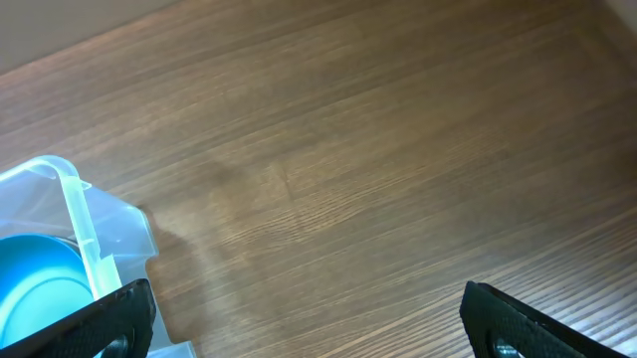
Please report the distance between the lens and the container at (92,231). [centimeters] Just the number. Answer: 25.1
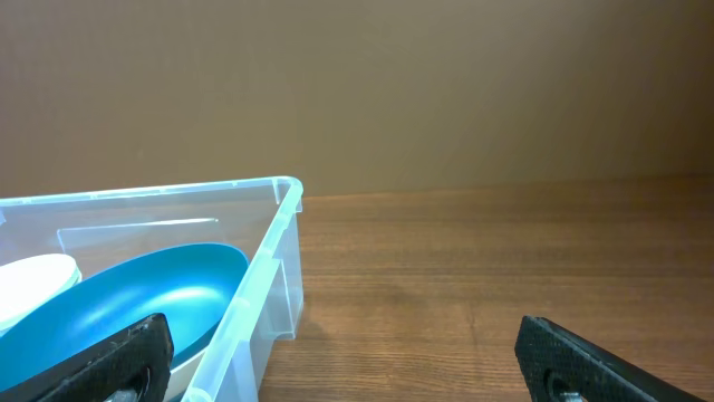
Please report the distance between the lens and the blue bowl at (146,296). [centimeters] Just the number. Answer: 37.0
